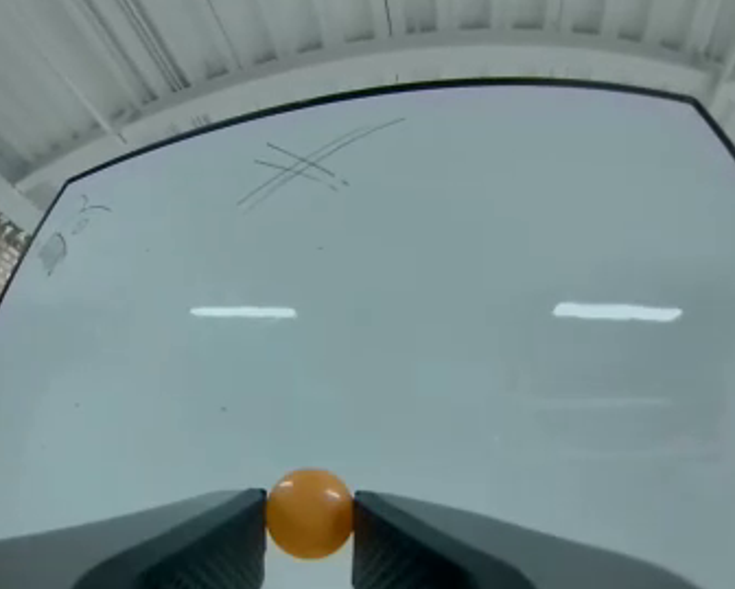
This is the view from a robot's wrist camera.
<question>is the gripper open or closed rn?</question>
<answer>Partly open, closed on an object.</answer>
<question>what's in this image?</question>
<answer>A gripper's two dark fingers hold a shiny round orange object in front of a whiteboard with a few dark marker strokes and light reflections, under a white ribbed ceiling.</answer>
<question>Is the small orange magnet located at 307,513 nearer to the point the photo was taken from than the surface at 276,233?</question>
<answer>yes</answer>
